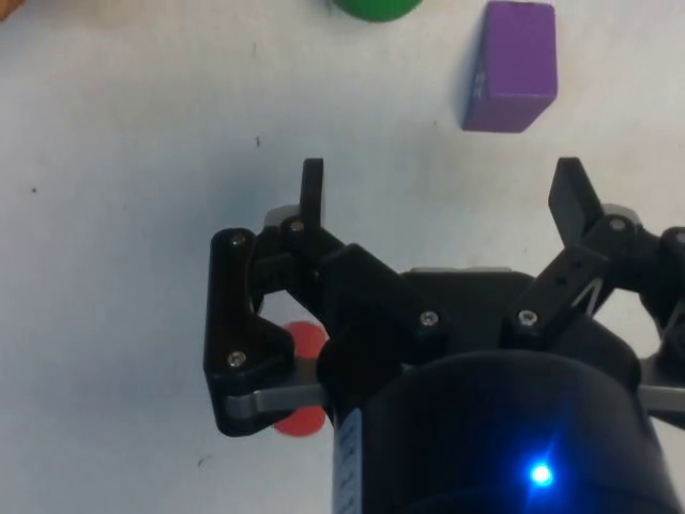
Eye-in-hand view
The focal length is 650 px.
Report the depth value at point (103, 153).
Depth: 31.2 centimeters.
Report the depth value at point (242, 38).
Depth: 28.1 centimeters.
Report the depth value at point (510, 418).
Depth: 10.7 centimeters.
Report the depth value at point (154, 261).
Depth: 35.1 centimeters.
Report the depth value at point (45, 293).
Depth: 36.3 centimeters.
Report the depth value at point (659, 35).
Depth: 28.4 centimeters.
